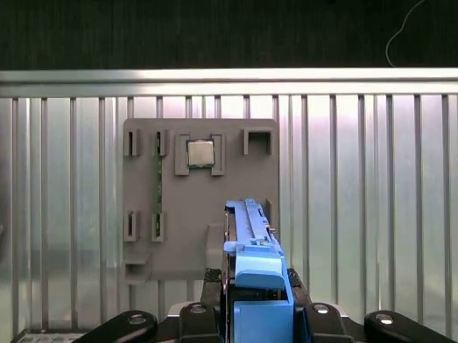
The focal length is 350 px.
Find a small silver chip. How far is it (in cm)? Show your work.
Position in the image: (199, 150)
Endpoints: (187, 154), (214, 154)
Size in pixels = 214 - 187 = 27 px
True size ≈ 3.4 cm
Distance from the camera = focal length × true size / size in pixels = 350 × 3.4 / 27 = 44.1 cm
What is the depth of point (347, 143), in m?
0.478
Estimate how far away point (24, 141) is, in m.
0.469
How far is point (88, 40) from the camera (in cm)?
128.6
